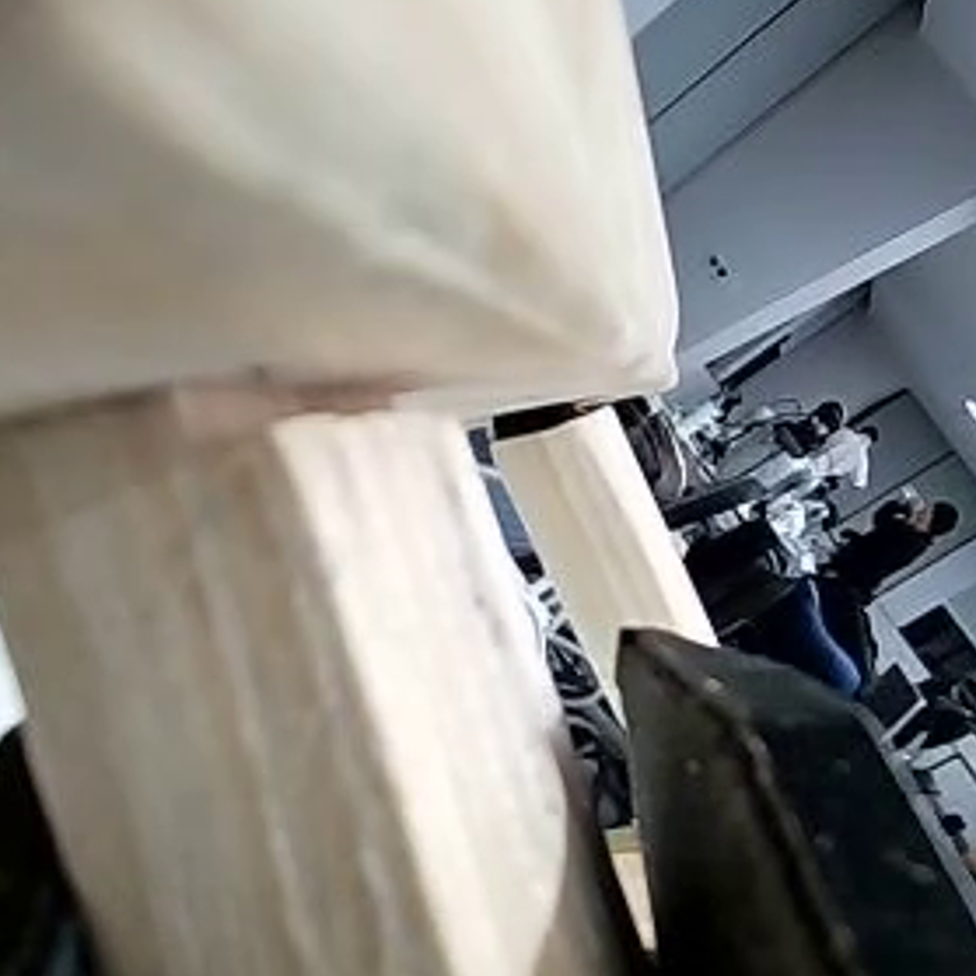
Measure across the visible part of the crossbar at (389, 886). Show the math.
Actual span ≈ 3.0 cm
Endpoints: (107, 964), (580, 834)
Apparent span = √((580 - 107)² + (964 - 834)²) = 491 px
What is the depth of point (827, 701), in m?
0.069
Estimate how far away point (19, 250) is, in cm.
5.8
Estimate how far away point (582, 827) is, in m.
0.073
